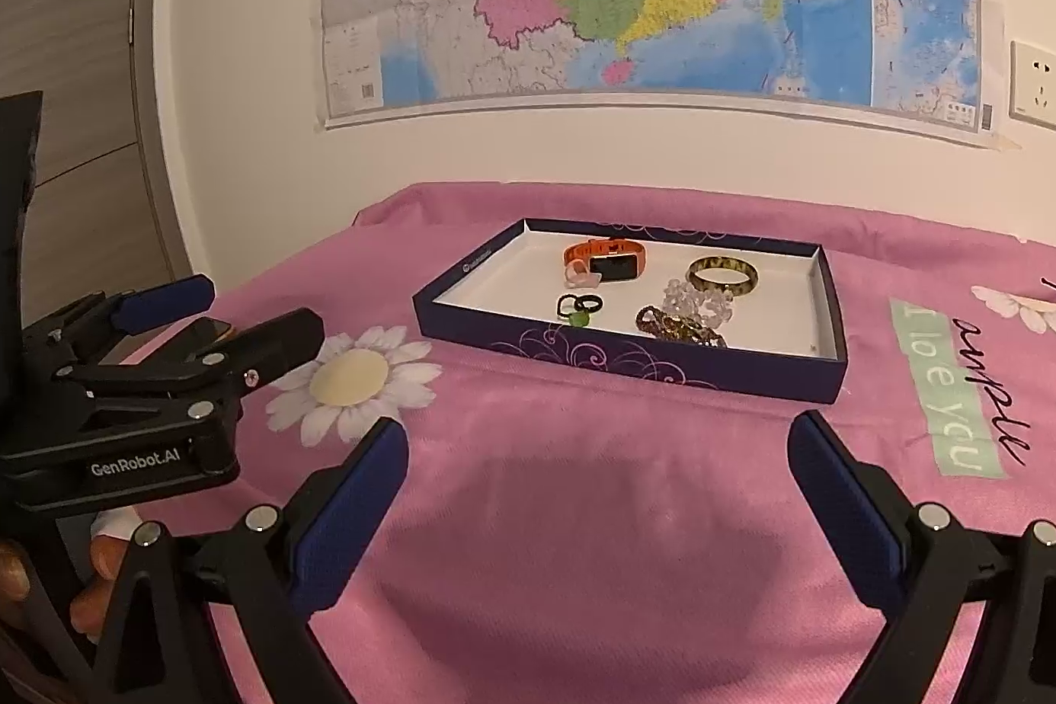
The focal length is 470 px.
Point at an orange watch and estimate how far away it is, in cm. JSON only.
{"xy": [616, 260], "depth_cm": 39.8}
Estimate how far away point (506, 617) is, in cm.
14.8
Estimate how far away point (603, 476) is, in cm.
21.8
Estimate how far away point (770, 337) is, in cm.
31.9
